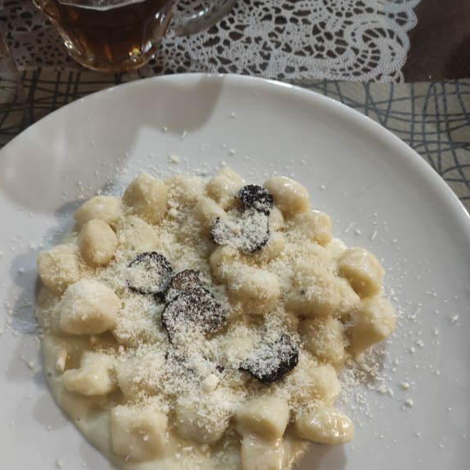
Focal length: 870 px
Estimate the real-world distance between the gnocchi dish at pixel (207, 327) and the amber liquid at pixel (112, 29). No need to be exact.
20 centimetres
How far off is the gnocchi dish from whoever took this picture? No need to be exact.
45 centimetres
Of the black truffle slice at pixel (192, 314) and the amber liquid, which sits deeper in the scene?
The amber liquid
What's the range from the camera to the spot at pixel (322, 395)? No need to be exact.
44 centimetres
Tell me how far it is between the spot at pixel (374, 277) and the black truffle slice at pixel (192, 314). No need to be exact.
10 centimetres
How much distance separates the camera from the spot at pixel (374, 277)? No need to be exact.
47 centimetres
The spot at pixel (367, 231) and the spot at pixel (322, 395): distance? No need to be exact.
11 centimetres
